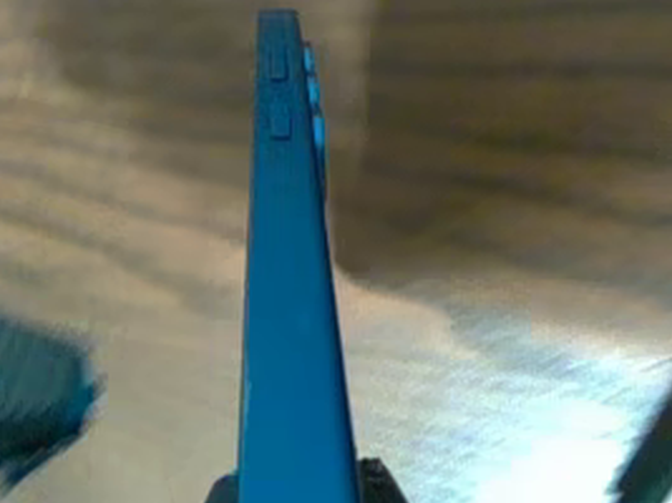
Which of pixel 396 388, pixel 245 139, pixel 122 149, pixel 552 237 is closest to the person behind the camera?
pixel 552 237

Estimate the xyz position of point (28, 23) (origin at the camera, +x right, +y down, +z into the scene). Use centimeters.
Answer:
(-10.0, -7.4, 25.8)

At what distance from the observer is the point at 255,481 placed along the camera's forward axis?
71 mm

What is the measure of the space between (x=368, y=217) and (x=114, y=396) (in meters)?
0.104

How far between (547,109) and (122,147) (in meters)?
0.126

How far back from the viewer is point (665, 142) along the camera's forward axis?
0.526 ft

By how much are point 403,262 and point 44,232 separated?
130mm

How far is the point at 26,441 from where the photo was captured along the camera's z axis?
0.260 feet

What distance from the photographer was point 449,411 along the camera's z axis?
0.187 m

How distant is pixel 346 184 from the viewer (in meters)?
0.198

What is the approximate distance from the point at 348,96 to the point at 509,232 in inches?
2.02

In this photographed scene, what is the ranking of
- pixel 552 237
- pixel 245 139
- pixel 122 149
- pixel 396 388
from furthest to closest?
pixel 122 149, pixel 245 139, pixel 396 388, pixel 552 237

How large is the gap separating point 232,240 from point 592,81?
99mm

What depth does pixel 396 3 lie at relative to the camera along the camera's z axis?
0.189 meters

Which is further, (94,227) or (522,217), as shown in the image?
(94,227)

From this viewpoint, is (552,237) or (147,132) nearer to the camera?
(552,237)

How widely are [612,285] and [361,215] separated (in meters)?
0.059

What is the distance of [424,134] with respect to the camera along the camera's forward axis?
7.35 inches

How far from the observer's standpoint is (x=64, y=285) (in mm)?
255

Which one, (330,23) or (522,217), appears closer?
(522,217)

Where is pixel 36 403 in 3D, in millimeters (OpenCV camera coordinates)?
(-30, 15, 80)

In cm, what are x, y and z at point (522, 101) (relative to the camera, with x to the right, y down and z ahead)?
(3.9, -3.2, 17.4)

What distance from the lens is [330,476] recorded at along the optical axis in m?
0.071
